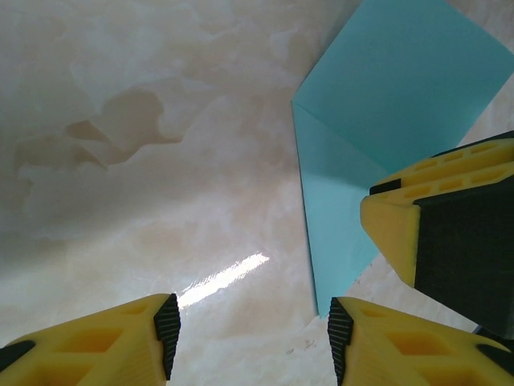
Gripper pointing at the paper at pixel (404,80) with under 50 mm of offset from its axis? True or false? false
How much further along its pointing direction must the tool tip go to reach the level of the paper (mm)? 134
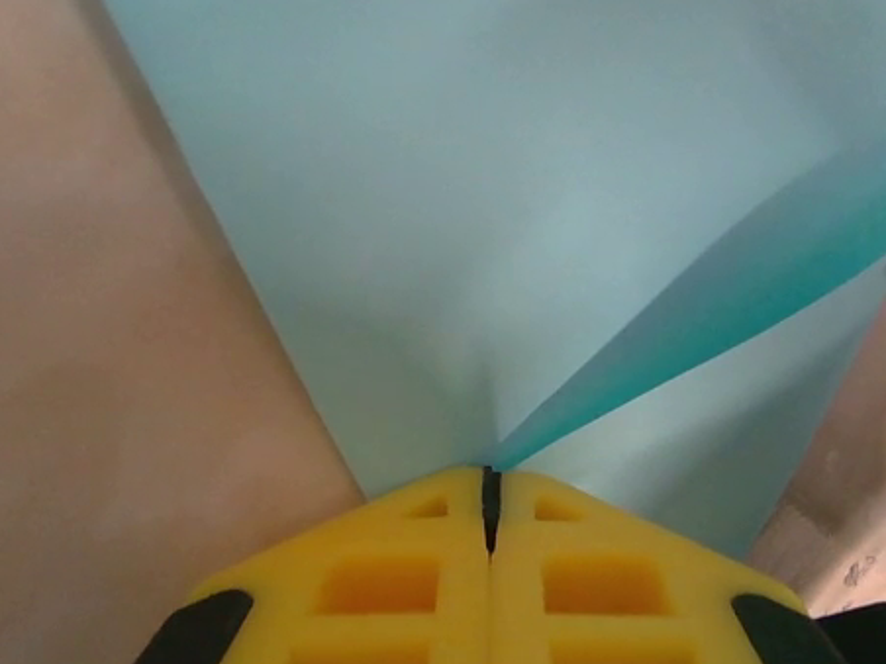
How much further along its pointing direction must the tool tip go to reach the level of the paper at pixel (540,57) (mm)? 12
